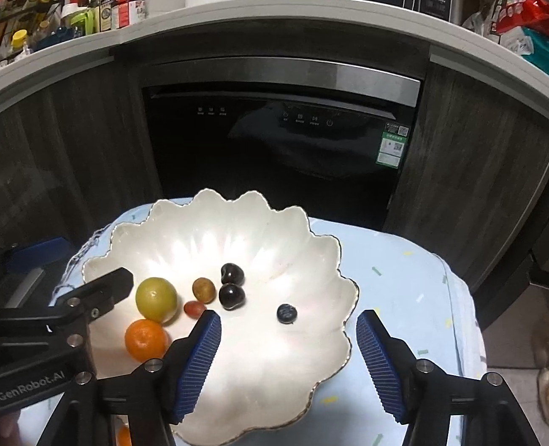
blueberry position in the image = (287, 314)
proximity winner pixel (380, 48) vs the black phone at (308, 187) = black phone not visible
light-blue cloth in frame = yes
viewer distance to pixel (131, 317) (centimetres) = 24.4
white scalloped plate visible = yes
